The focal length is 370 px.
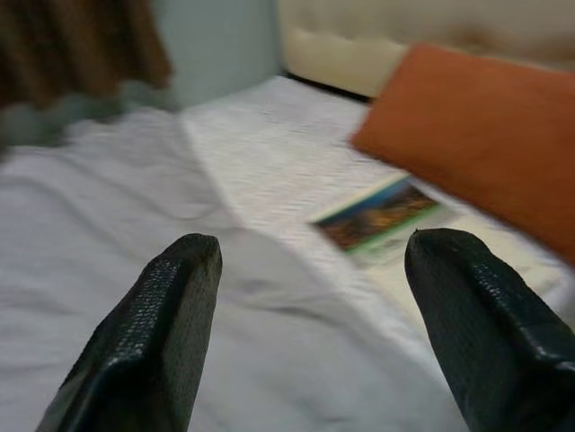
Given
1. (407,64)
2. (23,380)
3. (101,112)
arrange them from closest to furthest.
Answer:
(23,380) < (407,64) < (101,112)

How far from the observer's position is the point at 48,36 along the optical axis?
31.50 inches

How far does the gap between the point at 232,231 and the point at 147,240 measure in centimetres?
12.6

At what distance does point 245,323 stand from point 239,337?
2.1 cm

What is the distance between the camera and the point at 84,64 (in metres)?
0.811

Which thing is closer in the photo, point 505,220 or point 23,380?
point 23,380

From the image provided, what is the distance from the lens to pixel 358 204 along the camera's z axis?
60.2 cm

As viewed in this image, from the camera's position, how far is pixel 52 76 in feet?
2.666

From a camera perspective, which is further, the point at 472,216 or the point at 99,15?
the point at 99,15

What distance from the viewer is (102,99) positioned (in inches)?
33.75

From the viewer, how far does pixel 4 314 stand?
0.468 meters

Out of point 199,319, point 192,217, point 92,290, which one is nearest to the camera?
point 199,319

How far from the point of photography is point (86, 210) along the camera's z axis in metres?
0.637

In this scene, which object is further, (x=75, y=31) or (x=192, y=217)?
(x=75, y=31)

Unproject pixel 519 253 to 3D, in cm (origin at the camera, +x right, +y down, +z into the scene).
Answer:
(31.1, 5.2, 48.8)

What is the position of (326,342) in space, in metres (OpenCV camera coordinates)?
(0.041, 0.143, 0.408)

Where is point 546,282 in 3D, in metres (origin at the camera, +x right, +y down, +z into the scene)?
(0.328, 0.086, 0.461)

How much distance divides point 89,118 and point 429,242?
3.347 feet

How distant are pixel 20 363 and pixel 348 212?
18.48 inches

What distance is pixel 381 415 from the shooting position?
35.2cm

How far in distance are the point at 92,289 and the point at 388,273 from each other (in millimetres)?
391

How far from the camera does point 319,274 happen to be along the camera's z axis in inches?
19.38

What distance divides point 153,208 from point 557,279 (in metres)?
0.604
